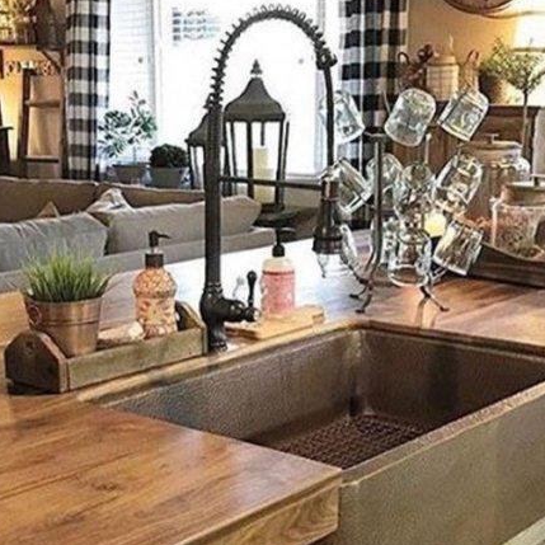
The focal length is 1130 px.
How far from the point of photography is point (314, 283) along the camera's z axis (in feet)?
9.04

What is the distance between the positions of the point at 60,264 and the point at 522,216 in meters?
1.47

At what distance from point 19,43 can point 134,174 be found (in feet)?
4.45

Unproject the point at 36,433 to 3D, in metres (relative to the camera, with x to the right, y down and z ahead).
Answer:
(-0.33, 0.22, 1.55)

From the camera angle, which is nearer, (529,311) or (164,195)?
(529,311)

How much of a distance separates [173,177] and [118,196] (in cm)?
182

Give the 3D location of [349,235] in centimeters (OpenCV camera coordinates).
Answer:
(18, -8, 259)

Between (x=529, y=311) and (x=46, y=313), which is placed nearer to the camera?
(x=46, y=313)

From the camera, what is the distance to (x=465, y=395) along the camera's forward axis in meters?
2.24

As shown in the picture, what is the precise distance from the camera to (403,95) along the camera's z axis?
2.65 meters

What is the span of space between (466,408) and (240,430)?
18.6 inches

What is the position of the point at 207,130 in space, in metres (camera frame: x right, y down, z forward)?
(-0.11, -0.24, 1.93)

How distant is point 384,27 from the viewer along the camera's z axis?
6.35 meters

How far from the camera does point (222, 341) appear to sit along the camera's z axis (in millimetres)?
2036

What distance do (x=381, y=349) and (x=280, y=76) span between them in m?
5.02

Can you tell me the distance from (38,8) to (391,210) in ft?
19.4

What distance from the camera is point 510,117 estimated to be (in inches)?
224

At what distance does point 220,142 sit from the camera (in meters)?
1.98

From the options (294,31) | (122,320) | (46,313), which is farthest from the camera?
(294,31)

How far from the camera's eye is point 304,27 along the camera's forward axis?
214 cm

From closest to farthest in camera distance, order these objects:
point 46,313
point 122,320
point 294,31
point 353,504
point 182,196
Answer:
point 353,504, point 46,313, point 122,320, point 182,196, point 294,31

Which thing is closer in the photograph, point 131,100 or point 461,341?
point 461,341

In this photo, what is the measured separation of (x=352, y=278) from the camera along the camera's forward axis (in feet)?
9.26
